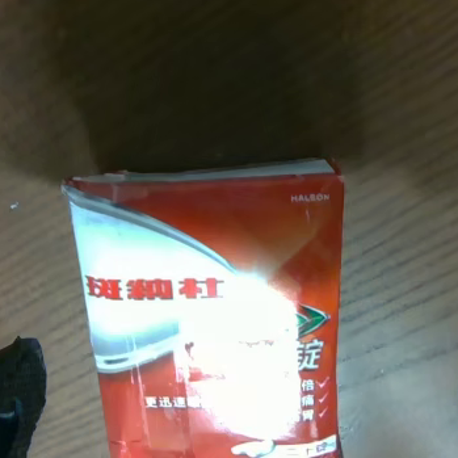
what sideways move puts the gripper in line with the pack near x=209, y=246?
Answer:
0.4 inches left
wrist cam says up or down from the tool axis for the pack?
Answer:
Up
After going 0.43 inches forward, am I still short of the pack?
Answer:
Yes
